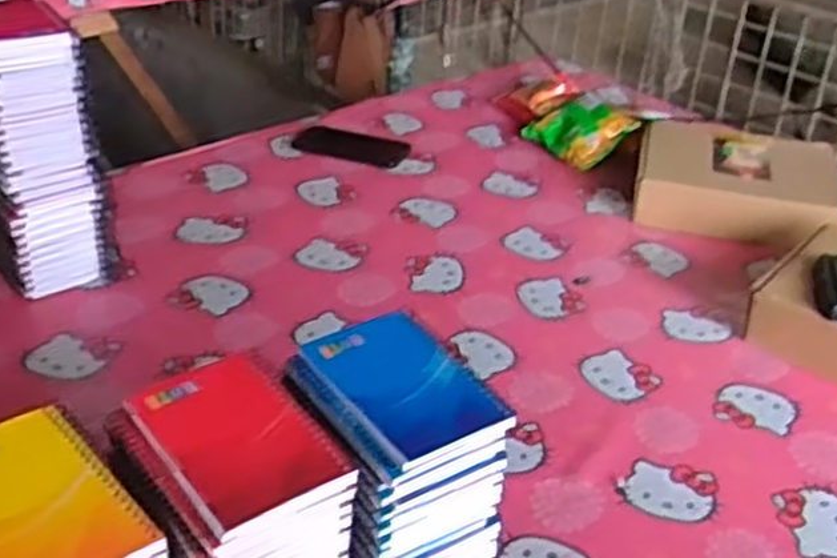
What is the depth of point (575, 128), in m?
1.427
